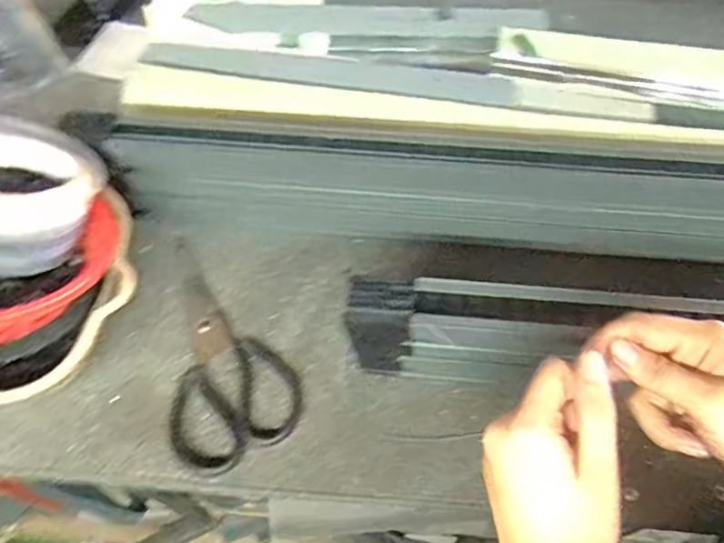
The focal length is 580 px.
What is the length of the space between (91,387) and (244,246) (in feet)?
0.578

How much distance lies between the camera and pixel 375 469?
433 mm

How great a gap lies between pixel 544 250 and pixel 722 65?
0.910 ft

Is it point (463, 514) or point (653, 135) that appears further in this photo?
point (653, 135)

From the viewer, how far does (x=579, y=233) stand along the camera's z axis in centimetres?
48.6

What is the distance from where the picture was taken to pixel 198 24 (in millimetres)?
724

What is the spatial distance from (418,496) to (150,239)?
1.115 feet

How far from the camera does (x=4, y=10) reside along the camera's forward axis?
63.4 centimetres

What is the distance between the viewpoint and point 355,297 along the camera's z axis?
394mm

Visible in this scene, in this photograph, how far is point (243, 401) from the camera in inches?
18.56

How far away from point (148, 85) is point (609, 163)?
1.481 ft

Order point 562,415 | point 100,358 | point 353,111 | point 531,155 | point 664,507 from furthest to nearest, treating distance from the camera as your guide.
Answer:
point 353,111, point 100,358, point 531,155, point 664,507, point 562,415

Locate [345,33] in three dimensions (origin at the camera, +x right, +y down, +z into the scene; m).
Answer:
(-0.017, -0.281, 0.712)

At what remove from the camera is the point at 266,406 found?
1.539 feet

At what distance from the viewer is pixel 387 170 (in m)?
0.485

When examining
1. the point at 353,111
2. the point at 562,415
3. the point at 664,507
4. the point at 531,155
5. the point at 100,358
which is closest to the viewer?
the point at 562,415

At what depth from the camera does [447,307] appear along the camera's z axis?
1.288 ft

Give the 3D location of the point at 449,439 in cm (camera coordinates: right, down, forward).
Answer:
(6.8, 13.0, 43.9)

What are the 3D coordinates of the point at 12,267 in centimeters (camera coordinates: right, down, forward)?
(-24.6, -0.1, 44.6)

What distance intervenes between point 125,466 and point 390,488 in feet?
0.674

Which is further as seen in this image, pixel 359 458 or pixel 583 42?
pixel 583 42

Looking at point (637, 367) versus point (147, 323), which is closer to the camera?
point (637, 367)

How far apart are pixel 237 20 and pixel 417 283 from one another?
50.8 cm
